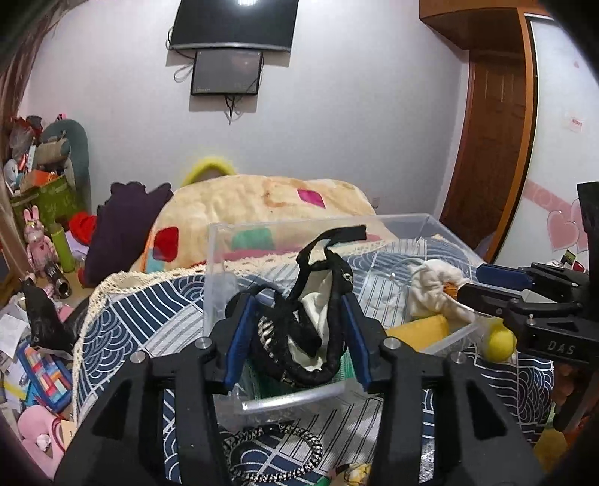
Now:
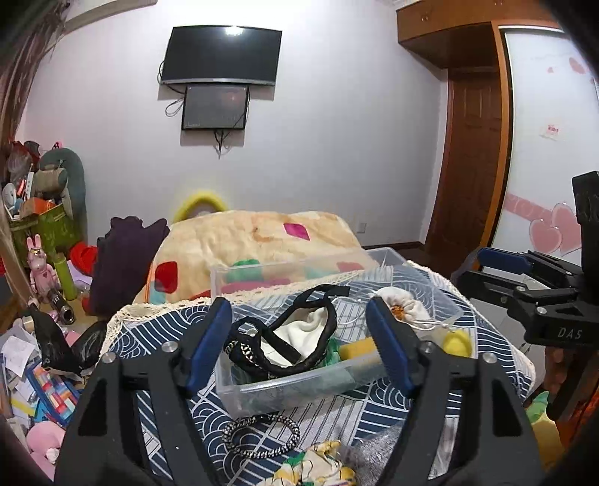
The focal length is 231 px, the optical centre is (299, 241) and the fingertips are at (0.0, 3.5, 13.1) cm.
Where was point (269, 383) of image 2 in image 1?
[291, 397]
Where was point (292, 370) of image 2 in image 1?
[321, 377]
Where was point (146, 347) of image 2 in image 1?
[128, 326]
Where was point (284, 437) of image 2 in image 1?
[300, 455]
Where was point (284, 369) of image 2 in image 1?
[310, 373]
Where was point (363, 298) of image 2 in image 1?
[397, 272]
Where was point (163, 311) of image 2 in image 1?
[153, 281]
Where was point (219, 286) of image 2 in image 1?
[221, 250]
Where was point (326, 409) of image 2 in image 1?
[356, 418]
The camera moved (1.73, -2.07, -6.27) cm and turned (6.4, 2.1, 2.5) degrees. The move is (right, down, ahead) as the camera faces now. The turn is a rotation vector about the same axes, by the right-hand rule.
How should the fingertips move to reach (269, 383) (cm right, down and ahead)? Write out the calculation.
Match in image 1: (291, 397)
Lens distortion: significant, but it mostly cancels in the depth
With the camera's turn undone = (291, 397) rotated by (-6.4, -2.1, -2.5) degrees = (289, 439)
Parallax in y = 439 - 383 = 56 px
Pixels from centre = 439 - 241 = 198 px
Depth = (focal length * move down - pixels from centre * move ahead) / parallax = (231 * (-2.07) - 198 * (-6.27)) / 56 = (-478.17 - (-1241.46)) / 56 = 763.29 / 56 = 13.6 cm
Right of the camera: about -2.1 cm
Down from the camera: about 9.7 cm
Offset = (right, down, depth) - fingertips = (-2.1, 9.7, 13.6) - (0.0, 3.5, 13.1) = (-2.1, 6.2, 0.5) cm
Between the fingers? no
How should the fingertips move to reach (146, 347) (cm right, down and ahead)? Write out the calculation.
Match in image 1: (128, 326)
Lens distortion: significant, but it mostly cancels in the depth
With the camera's turn undone = (128, 326) rotated by (-6.4, -2.1, -2.5) degrees = (110, 368)
Parallax in x = 110 - 146 = -36 px
Pixels from centre = 110 - 299 = -189 px
Depth = (focal length * move right - pixels from centre * move ahead) / parallax = (231 * 1.73 - (-189) * (-6.27)) / (-36) = (399.63 - 1185.03) / (-36) = -785.4 / (-36) = 21.8 cm
Right of the camera: about -19.0 cm
Down from the camera: about 13.1 cm
Offset = (right, down, depth) - fingertips = (-19.0, 13.1, 21.8) - (0.0, 3.5, 13.1) = (-19.0, 9.6, 8.7) cm
Between the fingers? no
